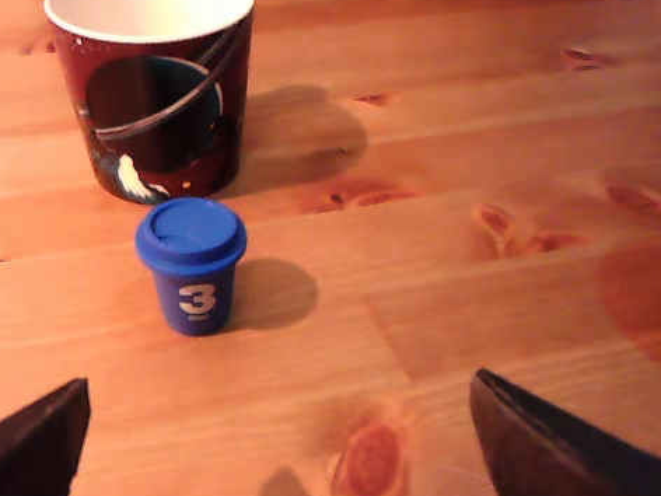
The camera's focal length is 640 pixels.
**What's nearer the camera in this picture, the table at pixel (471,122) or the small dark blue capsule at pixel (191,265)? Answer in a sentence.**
The nearer to the camera, of the table at pixel (471,122) and the small dark blue capsule at pixel (191,265), is the small dark blue capsule.

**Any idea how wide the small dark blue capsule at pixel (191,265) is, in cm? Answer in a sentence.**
To grasp the small dark blue capsule at pixel (191,265), the gripper must open about 2.8 cm.

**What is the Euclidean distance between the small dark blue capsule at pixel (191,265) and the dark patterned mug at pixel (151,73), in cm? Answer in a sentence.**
The segment joining the small dark blue capsule at pixel (191,265) and the dark patterned mug at pixel (151,73) has a length of 8.0 cm.

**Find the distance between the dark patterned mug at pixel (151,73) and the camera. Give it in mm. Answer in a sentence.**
From where the picture was taken, the dark patterned mug at pixel (151,73) is about 233 mm away.

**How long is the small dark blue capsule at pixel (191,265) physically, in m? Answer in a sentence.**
The estimate for the length of the small dark blue capsule at pixel (191,265) is 0.048 m.

